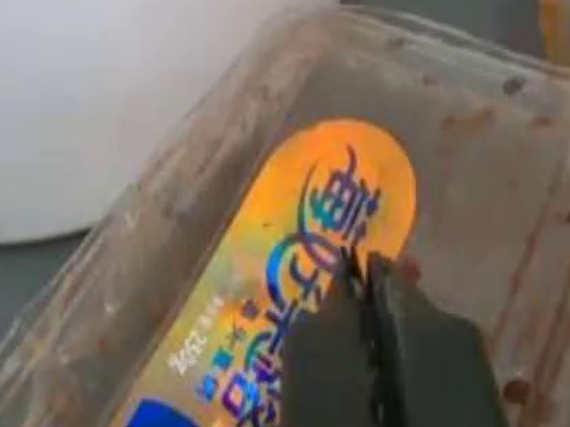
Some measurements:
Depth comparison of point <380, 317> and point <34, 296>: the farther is point <34, 296>.
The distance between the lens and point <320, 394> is 11cm.
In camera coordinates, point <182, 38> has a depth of 19cm.
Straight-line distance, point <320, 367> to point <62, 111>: 11cm.
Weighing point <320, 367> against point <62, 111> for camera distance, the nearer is point <320, 367>.
